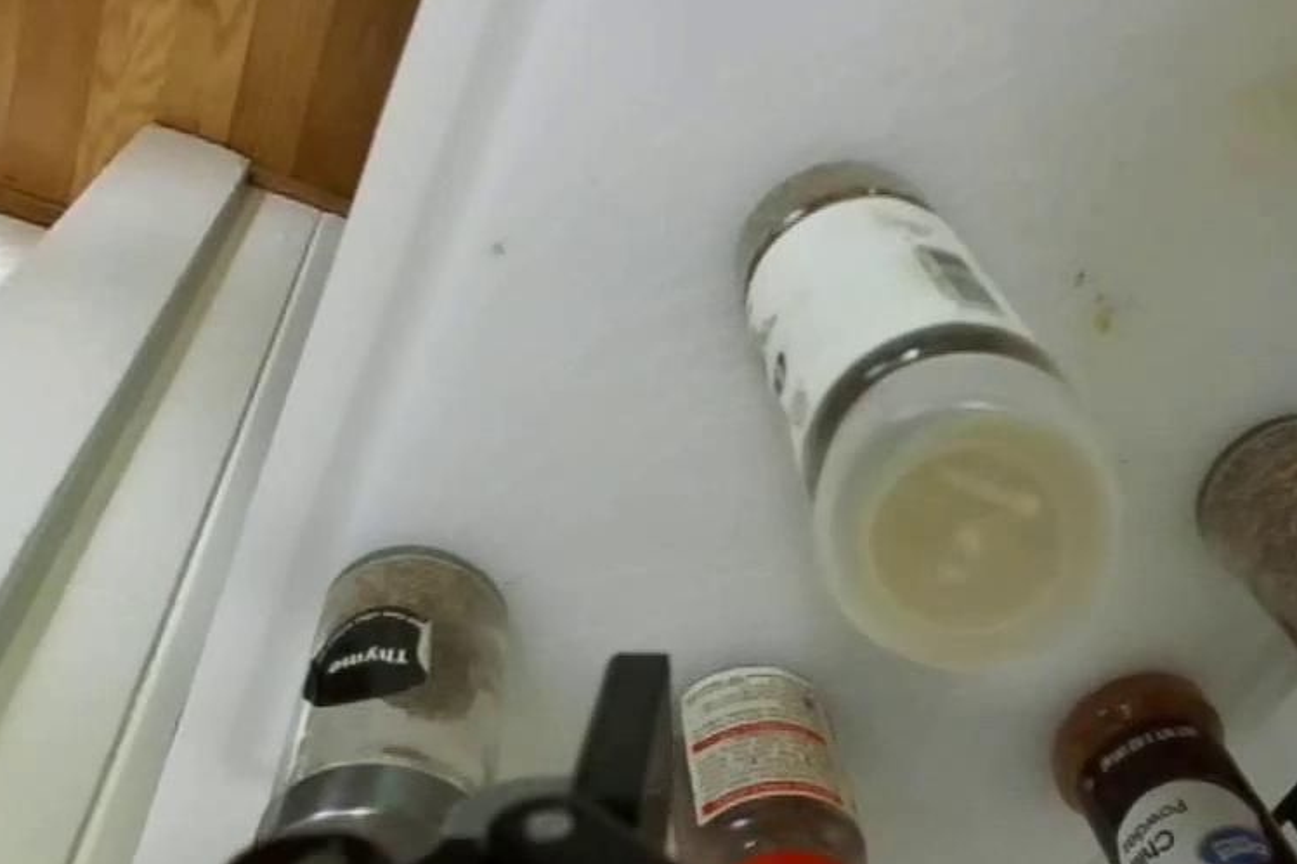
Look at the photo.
Query: The bottle at (x=954, y=465) less wide than 0.9 inches? Reply YES or NO.
Result: NO.
